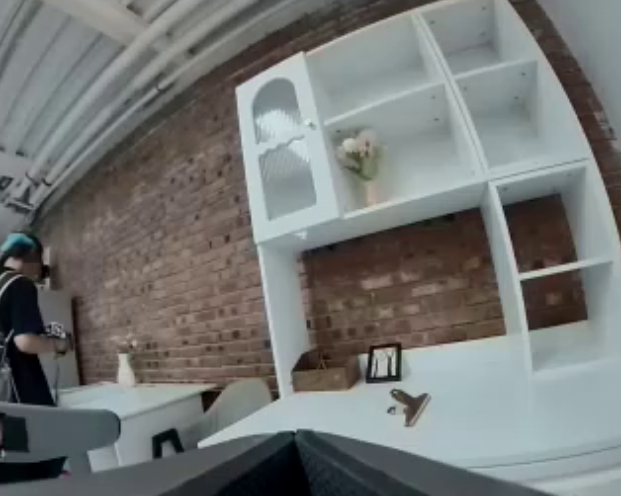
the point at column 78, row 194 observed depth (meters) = 2.39
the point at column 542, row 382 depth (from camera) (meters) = 0.56
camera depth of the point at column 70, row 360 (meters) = 1.95
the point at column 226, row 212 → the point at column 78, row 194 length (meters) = 2.01
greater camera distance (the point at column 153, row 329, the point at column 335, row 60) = point at column 153, row 329
